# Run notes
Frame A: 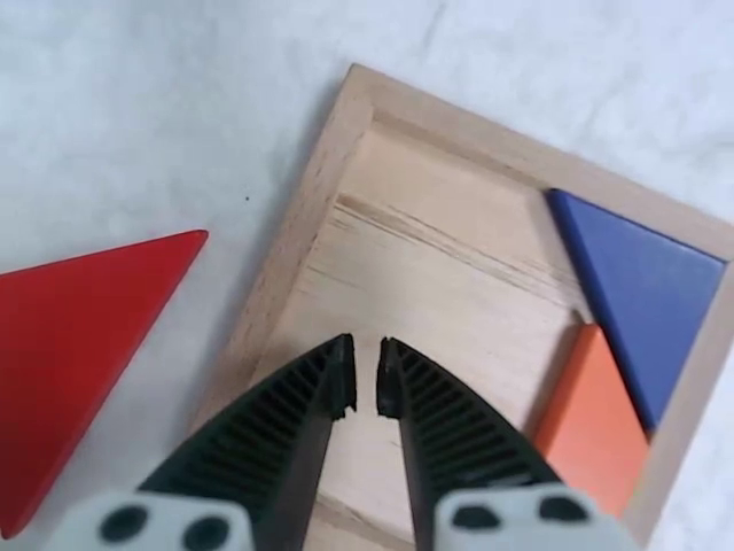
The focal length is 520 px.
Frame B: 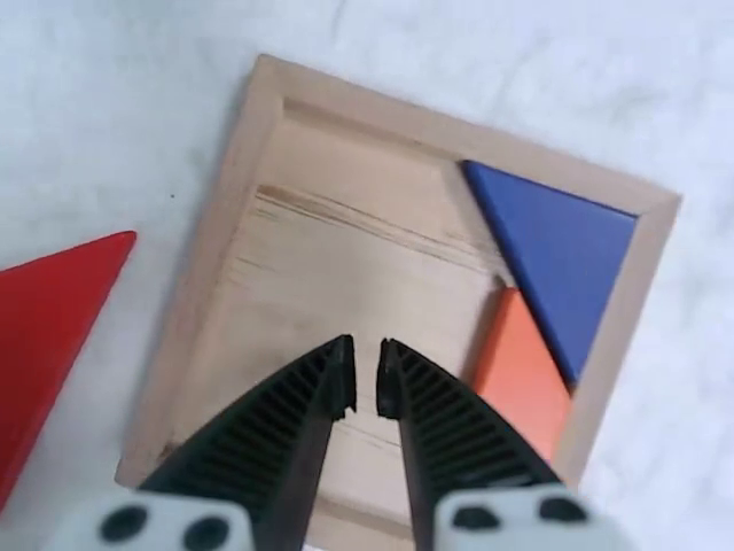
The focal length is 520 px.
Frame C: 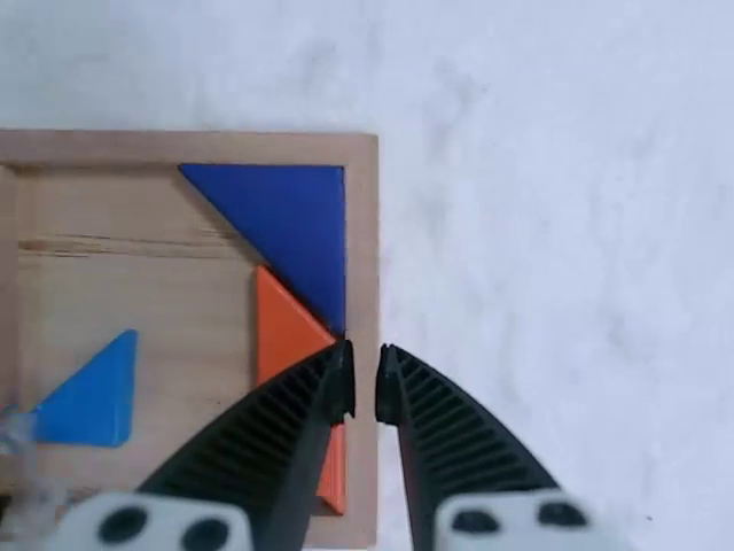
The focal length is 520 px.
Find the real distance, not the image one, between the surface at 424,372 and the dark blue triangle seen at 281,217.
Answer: About 6.1 cm.
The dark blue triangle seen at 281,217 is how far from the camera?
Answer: About 14.5 cm.
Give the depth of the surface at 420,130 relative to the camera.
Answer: About 14.8 cm.
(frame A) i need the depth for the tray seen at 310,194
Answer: About 13.5 cm.
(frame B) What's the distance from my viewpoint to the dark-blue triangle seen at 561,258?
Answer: About 13.9 cm.
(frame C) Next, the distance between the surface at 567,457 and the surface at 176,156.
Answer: About 14.3 cm.
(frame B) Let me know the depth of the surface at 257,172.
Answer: About 13.8 cm.
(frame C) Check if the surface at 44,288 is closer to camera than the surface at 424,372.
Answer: No.
